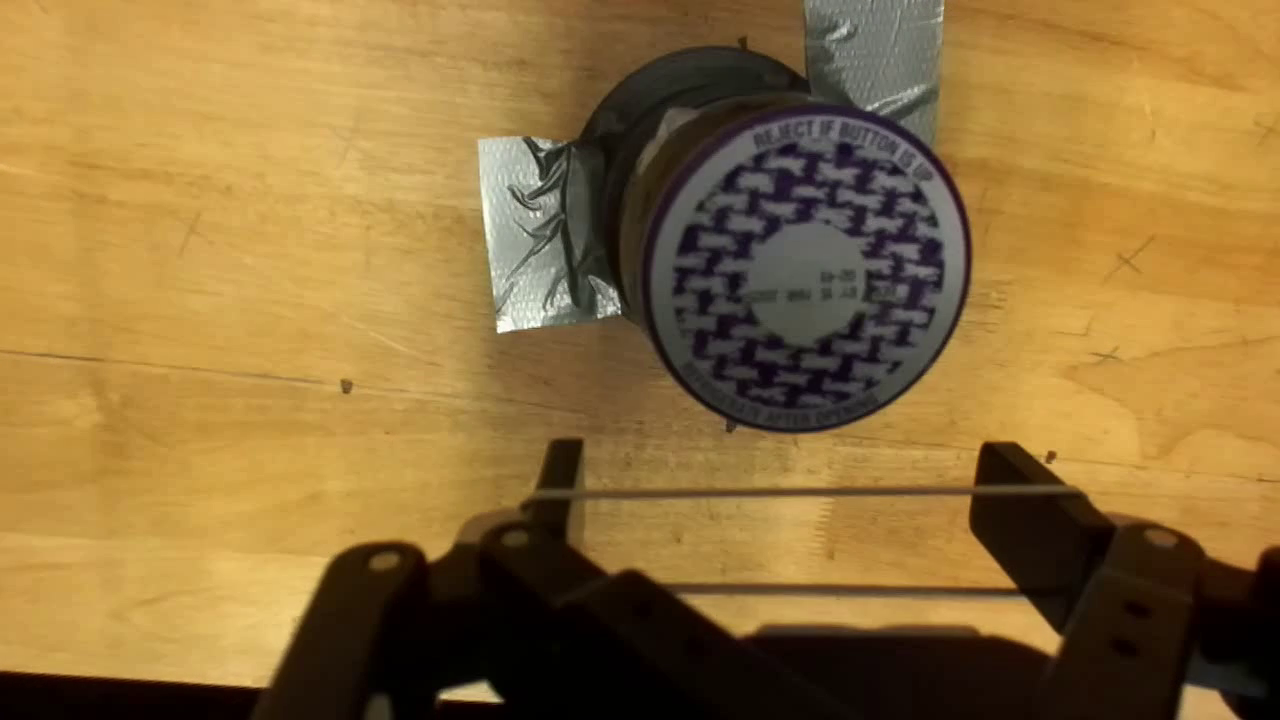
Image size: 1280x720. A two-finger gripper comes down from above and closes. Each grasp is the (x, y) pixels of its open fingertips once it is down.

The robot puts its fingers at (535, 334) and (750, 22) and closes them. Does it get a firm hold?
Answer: No

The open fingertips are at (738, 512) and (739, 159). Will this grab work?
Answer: No

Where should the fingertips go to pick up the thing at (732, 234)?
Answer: [[653, 390], [906, 92]]

